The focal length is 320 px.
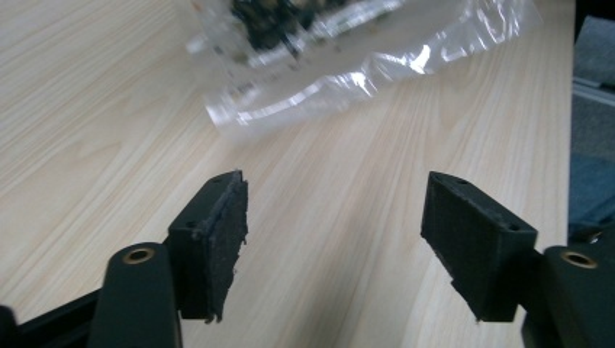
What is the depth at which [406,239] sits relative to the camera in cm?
15.2

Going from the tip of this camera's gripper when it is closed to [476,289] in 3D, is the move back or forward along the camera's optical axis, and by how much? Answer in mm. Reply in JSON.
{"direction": "back", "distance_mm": 37}

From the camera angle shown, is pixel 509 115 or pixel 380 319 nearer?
pixel 380 319

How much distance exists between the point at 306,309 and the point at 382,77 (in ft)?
0.509

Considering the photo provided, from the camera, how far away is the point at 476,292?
0.076 metres

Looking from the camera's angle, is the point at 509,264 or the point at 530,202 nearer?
the point at 509,264

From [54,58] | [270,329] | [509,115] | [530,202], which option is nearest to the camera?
[270,329]

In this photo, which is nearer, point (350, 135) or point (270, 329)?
point (270, 329)

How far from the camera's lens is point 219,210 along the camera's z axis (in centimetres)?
7.9

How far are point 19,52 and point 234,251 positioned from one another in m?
0.250

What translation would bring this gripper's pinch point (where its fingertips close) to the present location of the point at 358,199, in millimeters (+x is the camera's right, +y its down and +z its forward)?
(17, 6, 50)

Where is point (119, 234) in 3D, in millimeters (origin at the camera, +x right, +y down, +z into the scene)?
(-91, 29, 151)

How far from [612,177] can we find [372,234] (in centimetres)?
27.1

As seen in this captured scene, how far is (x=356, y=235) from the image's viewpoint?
153 millimetres

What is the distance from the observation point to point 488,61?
22.5cm

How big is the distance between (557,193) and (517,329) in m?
0.082

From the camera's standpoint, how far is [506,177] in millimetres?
172

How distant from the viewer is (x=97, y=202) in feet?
0.526

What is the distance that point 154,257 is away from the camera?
0.066 meters

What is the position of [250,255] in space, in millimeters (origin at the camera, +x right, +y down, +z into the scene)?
(-27, 38, 147)

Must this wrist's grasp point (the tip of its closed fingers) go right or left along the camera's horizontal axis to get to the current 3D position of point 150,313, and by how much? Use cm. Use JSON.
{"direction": "left", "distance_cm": 3.6}

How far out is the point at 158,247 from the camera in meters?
0.069

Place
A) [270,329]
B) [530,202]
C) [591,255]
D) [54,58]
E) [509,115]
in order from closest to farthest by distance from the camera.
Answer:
[591,255] < [270,329] < [530,202] < [509,115] < [54,58]

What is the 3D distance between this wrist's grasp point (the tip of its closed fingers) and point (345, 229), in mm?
46

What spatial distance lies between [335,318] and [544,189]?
0.436 ft

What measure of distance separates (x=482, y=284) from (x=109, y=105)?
0.715 ft

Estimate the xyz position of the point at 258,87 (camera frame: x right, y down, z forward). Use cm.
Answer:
(-3.2, -5.6, 20.5)
